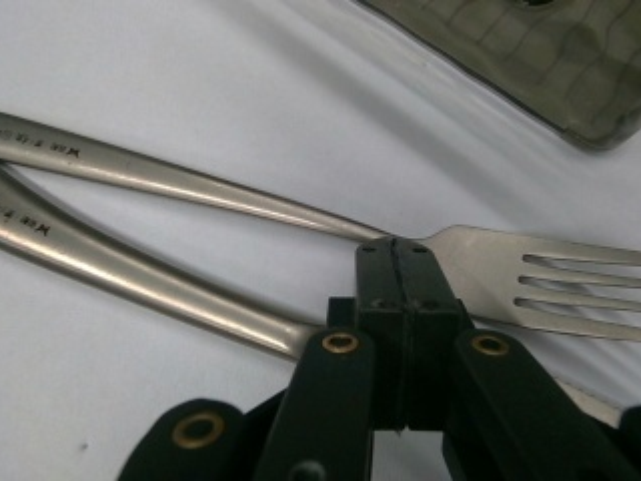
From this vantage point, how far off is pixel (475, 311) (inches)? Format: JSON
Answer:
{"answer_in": 4.0}
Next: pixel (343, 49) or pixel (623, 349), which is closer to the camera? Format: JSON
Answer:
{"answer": "pixel (623, 349)"}
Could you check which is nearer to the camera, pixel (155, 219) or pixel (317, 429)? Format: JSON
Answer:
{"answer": "pixel (317, 429)"}
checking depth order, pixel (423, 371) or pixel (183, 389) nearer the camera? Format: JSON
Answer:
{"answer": "pixel (423, 371)"}
